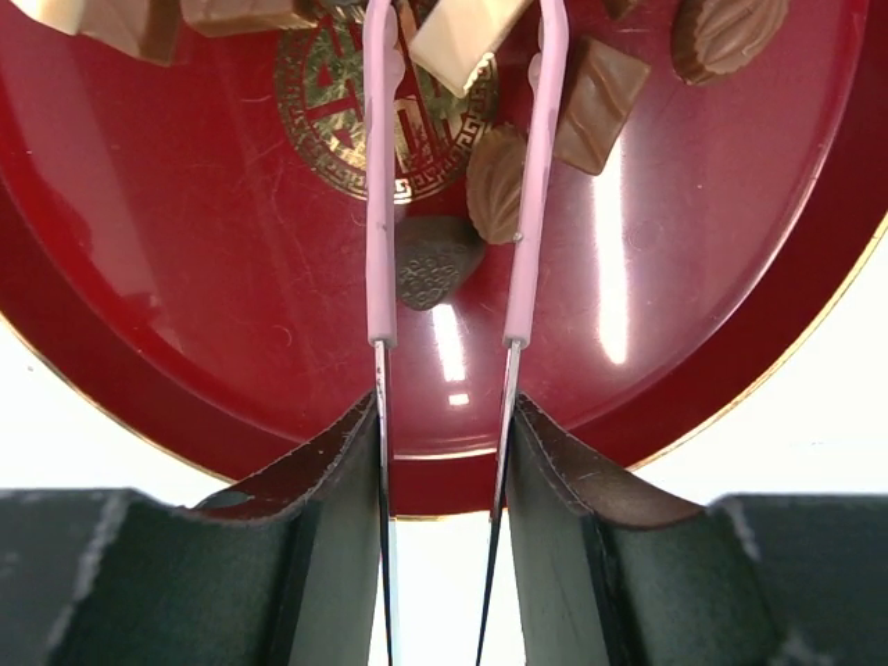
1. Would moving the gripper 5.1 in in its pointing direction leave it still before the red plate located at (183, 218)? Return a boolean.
false
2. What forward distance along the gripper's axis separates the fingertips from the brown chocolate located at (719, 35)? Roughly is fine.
The brown chocolate located at (719, 35): 7 cm.
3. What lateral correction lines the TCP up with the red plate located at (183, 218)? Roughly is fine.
Estimate: 9 cm left.
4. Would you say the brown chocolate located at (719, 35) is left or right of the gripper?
Right, no doubt.
